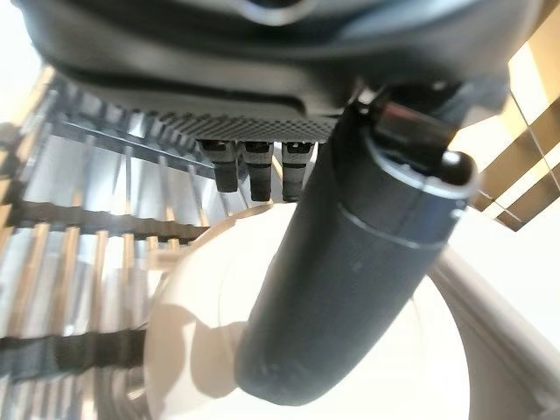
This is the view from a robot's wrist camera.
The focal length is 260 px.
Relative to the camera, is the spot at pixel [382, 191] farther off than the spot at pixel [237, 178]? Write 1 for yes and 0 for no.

0

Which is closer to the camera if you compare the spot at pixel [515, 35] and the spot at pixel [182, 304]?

spot at pixel [515, 35]

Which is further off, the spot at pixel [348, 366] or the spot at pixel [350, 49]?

spot at pixel [348, 366]

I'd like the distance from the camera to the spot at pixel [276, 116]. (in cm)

6.3

